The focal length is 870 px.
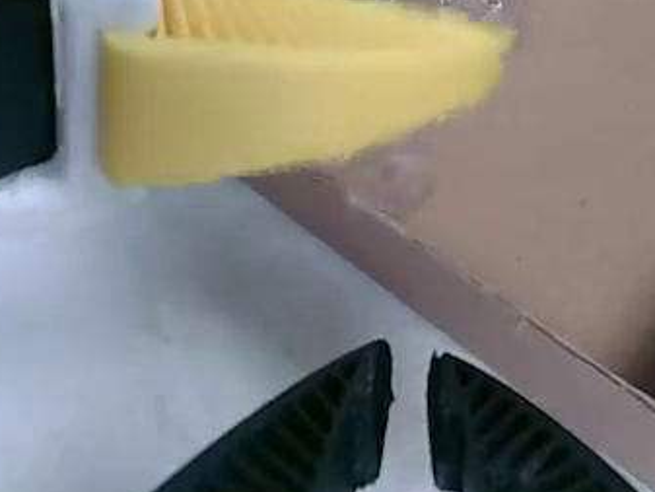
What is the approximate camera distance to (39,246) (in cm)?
22.9

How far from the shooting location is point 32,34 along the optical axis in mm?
119

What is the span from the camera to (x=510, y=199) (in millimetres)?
234

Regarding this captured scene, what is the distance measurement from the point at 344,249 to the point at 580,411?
72 mm

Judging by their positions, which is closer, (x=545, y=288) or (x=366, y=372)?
(x=366, y=372)

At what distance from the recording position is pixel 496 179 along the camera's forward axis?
0.775ft

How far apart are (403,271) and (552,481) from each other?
0.097 m

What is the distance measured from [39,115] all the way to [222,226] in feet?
0.342

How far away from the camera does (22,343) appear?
0.222 meters

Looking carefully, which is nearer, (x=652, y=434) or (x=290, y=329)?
(x=652, y=434)

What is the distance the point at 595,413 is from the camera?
0.168 m

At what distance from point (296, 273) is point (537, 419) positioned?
4.41 inches

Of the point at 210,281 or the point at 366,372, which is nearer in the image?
the point at 366,372

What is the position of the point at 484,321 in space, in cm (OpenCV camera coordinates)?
(3.3, 1.6, 18.0)

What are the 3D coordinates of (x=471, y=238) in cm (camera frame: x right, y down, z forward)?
(3.8, -0.2, 23.0)

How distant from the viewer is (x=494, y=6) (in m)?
0.258

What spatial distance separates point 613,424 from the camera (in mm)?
168

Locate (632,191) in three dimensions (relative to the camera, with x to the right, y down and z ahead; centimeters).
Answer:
(8.3, -1.5, 23.2)

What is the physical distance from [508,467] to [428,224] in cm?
12.8

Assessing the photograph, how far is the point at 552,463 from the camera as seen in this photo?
10.8cm

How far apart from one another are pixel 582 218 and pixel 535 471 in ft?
0.442
